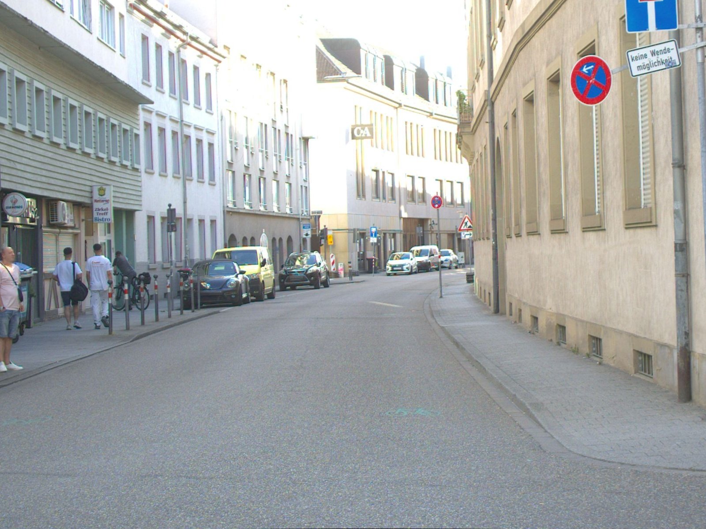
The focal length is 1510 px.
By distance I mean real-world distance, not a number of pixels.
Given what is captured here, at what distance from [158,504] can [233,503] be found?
43cm

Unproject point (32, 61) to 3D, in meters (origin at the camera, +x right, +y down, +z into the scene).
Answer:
(-6.85, -4.31, 32.35)

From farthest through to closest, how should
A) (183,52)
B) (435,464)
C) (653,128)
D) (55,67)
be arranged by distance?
(183,52) > (55,67) > (653,128) > (435,464)

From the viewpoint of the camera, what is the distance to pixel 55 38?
32.8 m

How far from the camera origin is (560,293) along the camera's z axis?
22843mm

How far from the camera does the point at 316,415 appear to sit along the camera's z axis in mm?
13875

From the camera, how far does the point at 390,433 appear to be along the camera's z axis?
12.4 metres

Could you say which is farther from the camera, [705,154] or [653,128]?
[653,128]

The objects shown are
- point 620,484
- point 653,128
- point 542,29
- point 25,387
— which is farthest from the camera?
point 542,29

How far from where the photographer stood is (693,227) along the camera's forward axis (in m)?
13.4

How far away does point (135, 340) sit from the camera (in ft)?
93.3

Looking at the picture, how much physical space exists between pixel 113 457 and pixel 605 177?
9.82m

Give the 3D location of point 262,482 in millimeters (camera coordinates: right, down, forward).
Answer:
(-577, 1376, 9616)

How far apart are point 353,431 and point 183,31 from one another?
1692 inches

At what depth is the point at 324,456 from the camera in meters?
11.0

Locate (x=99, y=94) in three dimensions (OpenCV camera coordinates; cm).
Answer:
(-665, -443, 3973)

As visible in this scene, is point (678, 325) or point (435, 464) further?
point (678, 325)

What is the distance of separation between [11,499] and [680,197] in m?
7.61

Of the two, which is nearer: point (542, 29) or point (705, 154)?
point (705, 154)

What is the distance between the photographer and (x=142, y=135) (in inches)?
1806

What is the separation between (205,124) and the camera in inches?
2276

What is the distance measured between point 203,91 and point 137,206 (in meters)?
14.0

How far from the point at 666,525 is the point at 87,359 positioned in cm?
1660
